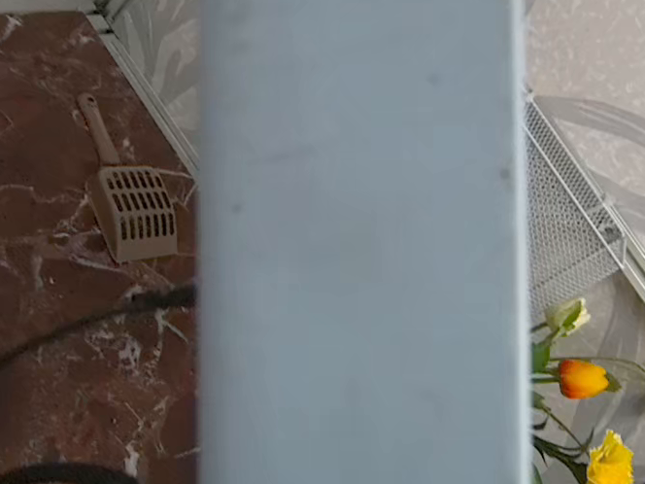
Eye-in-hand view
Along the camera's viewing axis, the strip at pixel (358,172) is 5.8 cm out.
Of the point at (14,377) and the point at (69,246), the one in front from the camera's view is the point at (14,377).
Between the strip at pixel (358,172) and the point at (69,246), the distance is 63.9 cm.
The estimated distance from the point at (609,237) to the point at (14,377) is 57.6 cm.
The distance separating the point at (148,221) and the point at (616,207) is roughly 51.7 cm.
